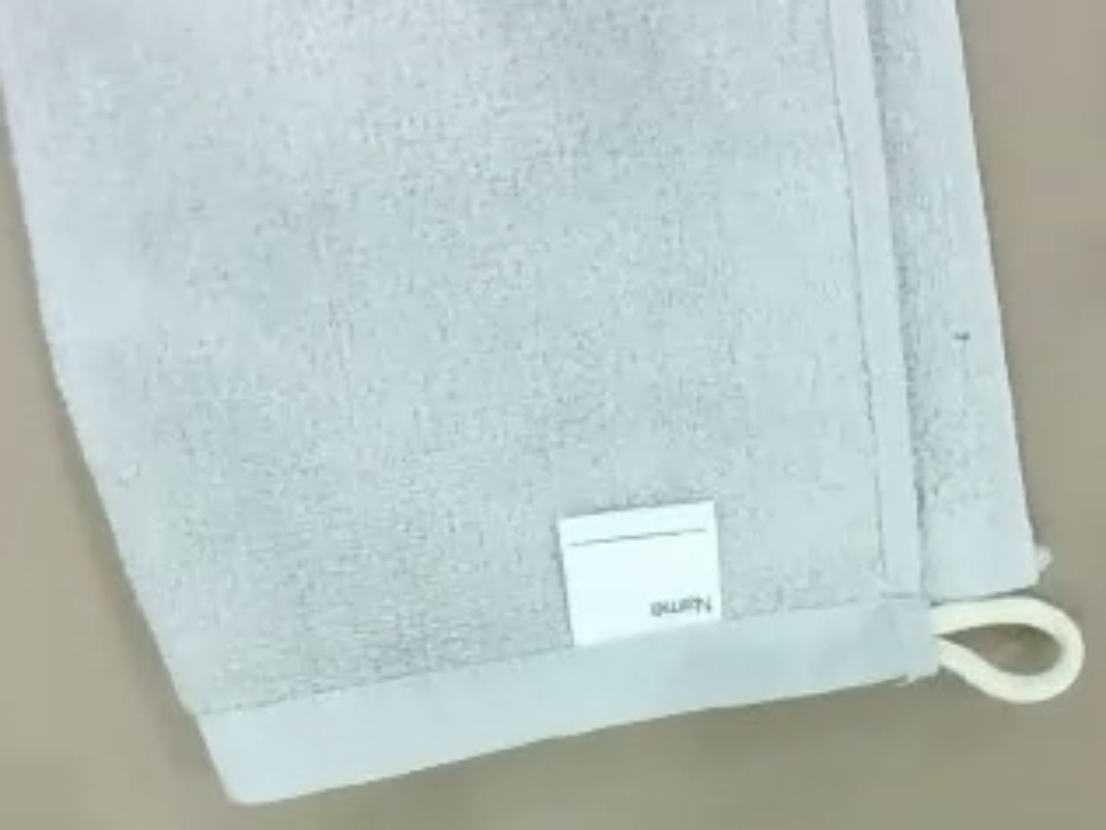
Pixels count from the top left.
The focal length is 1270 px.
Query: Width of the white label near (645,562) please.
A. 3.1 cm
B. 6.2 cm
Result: A
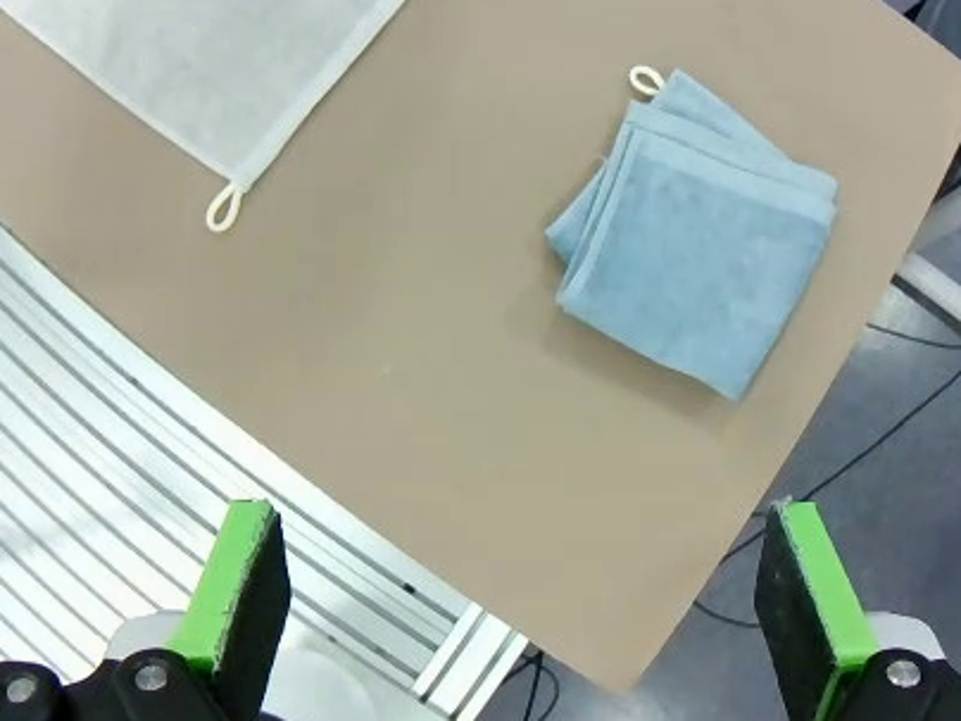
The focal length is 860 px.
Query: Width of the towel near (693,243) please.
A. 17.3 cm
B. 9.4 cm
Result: A
